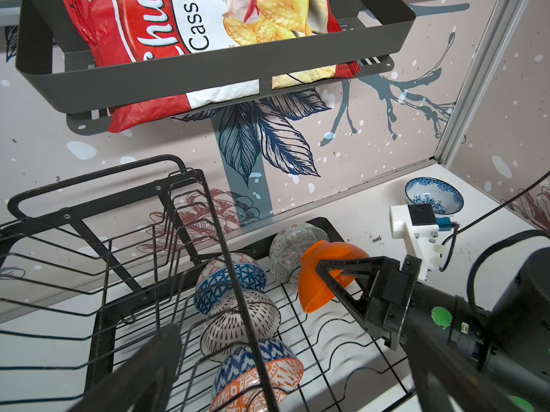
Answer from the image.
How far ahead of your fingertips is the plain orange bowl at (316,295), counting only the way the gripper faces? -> 6.2 inches
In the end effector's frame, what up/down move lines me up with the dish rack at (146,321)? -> Down by 10.4 inches
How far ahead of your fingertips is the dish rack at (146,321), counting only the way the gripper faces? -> 8.1 inches
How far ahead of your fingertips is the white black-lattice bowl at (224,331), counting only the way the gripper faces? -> 5.7 inches
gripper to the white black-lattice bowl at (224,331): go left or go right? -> Left
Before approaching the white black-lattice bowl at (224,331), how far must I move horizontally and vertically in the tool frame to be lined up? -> Left by 3.6 inches, down by 8.0 inches
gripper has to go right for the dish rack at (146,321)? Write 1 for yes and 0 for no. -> 0
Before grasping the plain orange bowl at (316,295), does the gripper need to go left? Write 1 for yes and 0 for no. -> 0
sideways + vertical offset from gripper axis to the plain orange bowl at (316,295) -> Right by 1.3 inches, down by 6.1 inches
